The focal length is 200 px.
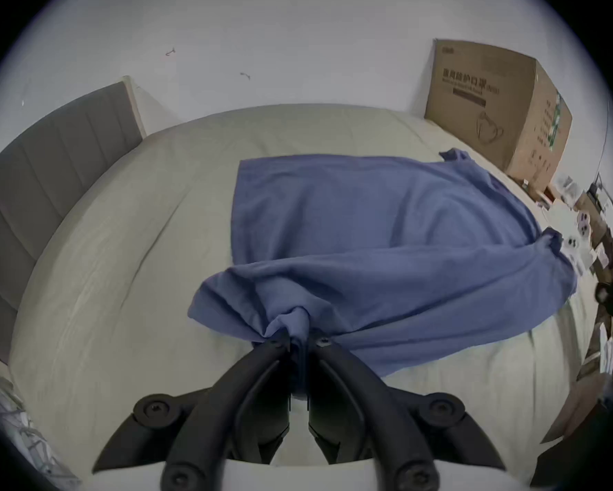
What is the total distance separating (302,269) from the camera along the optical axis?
0.492ft

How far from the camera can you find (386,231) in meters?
0.208

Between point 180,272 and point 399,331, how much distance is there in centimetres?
21.0

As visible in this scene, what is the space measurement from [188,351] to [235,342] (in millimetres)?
42

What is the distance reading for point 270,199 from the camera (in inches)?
9.58

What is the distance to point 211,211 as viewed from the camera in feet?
0.764

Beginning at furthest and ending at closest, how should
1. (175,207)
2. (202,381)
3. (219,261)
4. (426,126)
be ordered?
(426,126) → (175,207) → (219,261) → (202,381)

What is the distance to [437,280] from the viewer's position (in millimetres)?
160

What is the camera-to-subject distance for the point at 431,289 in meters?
0.157

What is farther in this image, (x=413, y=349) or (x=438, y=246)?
(x=438, y=246)

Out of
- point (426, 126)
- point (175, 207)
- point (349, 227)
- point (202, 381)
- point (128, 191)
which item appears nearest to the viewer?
point (202, 381)

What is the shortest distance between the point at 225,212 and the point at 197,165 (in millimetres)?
197

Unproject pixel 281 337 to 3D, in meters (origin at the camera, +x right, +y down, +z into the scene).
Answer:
(-0.013, 0.048, 0.095)

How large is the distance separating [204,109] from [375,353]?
3.539 ft

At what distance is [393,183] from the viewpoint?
27.1 centimetres

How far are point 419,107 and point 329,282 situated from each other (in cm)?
117.8

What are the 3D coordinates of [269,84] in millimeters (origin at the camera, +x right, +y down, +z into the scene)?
(-157, -730, 682)

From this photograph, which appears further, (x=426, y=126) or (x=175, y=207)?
(x=426, y=126)

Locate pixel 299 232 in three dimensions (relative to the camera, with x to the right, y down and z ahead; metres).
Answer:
(-0.007, -0.014, 0.205)

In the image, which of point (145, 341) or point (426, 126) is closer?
point (145, 341)

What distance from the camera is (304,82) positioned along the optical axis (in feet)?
2.273

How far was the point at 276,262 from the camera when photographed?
15.2cm

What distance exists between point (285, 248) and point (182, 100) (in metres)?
1.010
